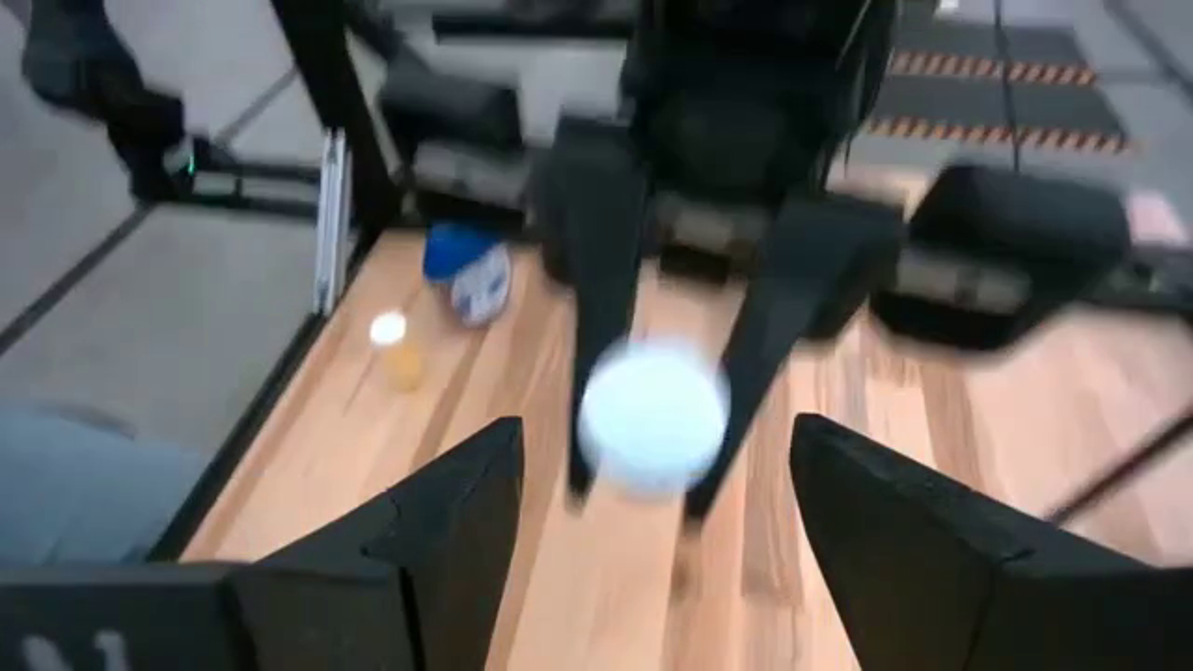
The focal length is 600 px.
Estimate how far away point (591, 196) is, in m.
0.143
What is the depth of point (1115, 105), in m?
2.190
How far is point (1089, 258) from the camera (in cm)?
13.5
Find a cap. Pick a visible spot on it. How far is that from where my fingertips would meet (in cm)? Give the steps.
Where the fingertips would meet: pixel (662, 441), depth ≈ 10.9 cm
Cap: pixel (653, 414), depth ≈ 10.7 cm
Ahead = object depth - fingertip depth = 10.7 - 10.9 = -0.2 cm
Right of the fingertips ≈ -0.2 cm
Down from the fingertips ≈ -0.5 cm
Straight-line distance = √(ahead² + right² + down²) = √((-0.2)² + (-0.2)² + (-0.5)²) = 0.6 cm
